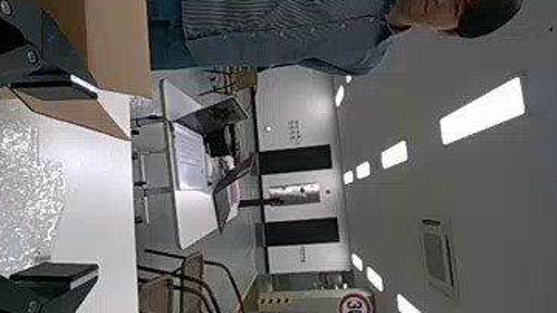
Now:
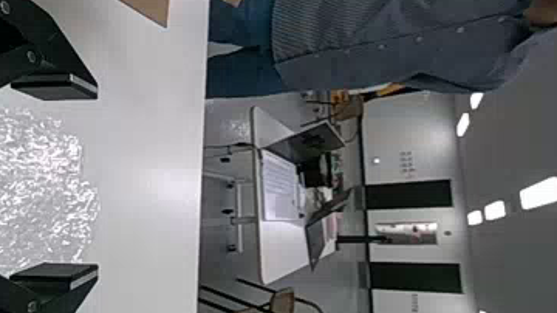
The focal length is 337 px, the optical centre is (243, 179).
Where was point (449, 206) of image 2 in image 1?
[329, 168]
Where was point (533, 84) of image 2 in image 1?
[390, 64]
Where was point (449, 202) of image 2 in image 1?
[329, 164]
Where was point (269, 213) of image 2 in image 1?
[183, 182]
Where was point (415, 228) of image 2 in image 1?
[302, 189]
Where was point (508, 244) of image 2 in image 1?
[372, 197]
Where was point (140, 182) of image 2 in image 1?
[81, 159]
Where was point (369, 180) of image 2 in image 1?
[262, 147]
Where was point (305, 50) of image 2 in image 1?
[214, 30]
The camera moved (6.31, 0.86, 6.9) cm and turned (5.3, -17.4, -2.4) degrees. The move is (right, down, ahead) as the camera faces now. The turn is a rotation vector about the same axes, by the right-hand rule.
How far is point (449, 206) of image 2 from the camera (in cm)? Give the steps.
Same point in image 1: (329, 168)
Lens distortion: small
With the camera's turn undone = (329, 168) rotated by (-5.3, 17.4, 2.4) degrees = (451, 207)
Shift in x = 451 - 449 = 2 px, too small to triangulate
Depth ≈ 827.3 cm
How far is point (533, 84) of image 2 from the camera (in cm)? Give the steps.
Same point in image 1: (390, 64)
Lens distortion: small
With the camera's turn undone = (390, 64) rotated by (-5.3, 17.4, 2.4) degrees = (534, 87)
Shift in y = 87 - 84 = 3 px, too small to triangulate
Depth ≈ 412.8 cm
